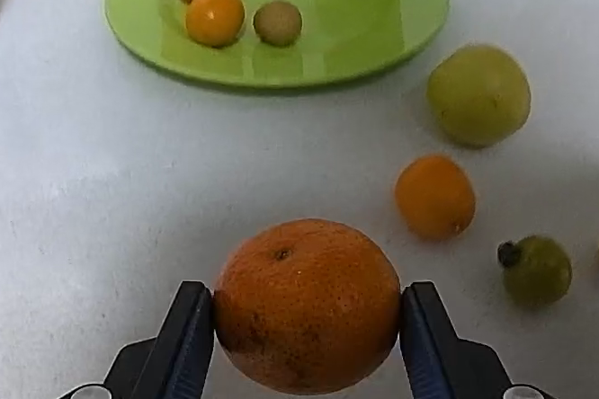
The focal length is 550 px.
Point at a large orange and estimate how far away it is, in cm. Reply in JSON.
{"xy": [304, 305], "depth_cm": 10.5}
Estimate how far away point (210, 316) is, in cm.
11.3
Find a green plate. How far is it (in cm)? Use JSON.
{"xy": [359, 30], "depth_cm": 33.0}
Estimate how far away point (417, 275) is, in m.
0.22
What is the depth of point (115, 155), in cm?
26.0
